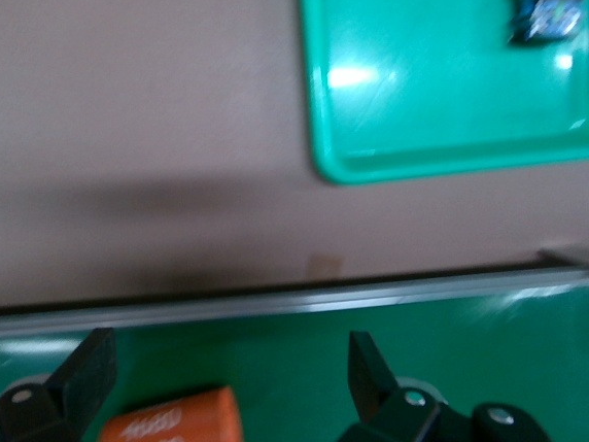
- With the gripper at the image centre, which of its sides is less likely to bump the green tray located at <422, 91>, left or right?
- Left
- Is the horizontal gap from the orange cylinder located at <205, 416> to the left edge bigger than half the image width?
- No
